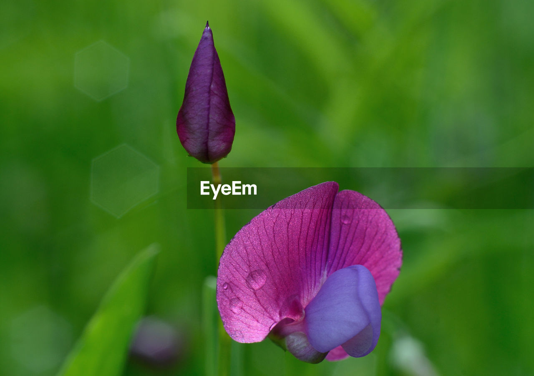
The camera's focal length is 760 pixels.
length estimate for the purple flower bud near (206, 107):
2 centimetres
